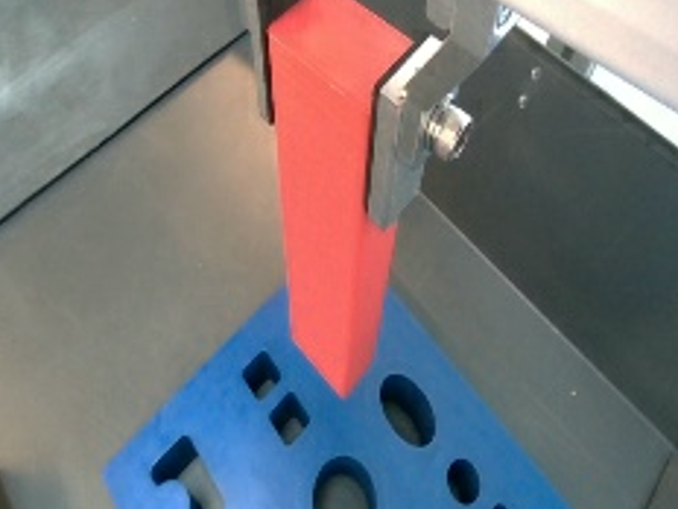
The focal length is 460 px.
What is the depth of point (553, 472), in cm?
36.2
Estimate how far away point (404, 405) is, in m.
0.372
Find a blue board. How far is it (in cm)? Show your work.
Pixel: (267, 487)
Endpoints: (121, 453), (521, 453)
Size in pixels = 521 - 121 = 400 px
Physical size ≈ 28.3 cm
Distance from the camera = focal length × physical size / size in pixels = 460 × 28.3 / 400 = 32.5 cm
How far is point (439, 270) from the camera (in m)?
0.437
